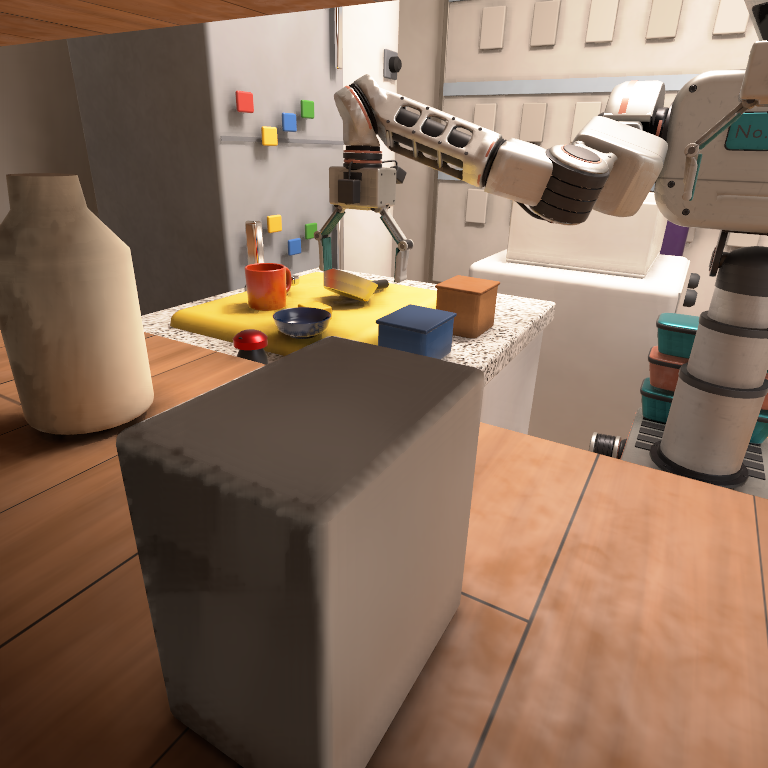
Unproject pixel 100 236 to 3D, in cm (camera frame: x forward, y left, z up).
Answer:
(52.7, 28.0, 14.6)

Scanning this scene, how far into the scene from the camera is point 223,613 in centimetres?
22.6

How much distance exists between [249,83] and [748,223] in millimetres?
1251

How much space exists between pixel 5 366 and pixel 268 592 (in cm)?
73.4

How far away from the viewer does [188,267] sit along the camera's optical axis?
162.1 cm

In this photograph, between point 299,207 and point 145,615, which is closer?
point 145,615

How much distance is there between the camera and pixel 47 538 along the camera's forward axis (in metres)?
0.426

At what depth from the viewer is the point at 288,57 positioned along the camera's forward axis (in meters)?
1.554

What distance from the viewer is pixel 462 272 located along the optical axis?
10.401ft

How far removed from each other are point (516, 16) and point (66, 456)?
2925mm

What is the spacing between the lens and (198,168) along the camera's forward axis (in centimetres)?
146.7

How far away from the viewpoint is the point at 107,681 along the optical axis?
1.031 ft

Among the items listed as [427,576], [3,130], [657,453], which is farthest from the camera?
[3,130]

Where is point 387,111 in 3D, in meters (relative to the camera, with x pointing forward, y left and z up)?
(0.800, -0.005, 0.409)

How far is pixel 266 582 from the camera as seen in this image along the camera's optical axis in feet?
0.662

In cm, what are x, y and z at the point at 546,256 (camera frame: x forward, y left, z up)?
(167.3, -51.0, 40.0)

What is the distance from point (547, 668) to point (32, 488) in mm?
457

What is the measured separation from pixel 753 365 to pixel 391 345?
2.370ft

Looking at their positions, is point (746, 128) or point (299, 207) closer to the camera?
point (746, 128)

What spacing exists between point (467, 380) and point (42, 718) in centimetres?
29.7

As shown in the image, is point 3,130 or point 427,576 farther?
point 3,130

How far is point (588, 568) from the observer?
41.0 cm

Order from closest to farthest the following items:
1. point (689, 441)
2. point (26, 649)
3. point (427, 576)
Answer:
1. point (427, 576)
2. point (26, 649)
3. point (689, 441)
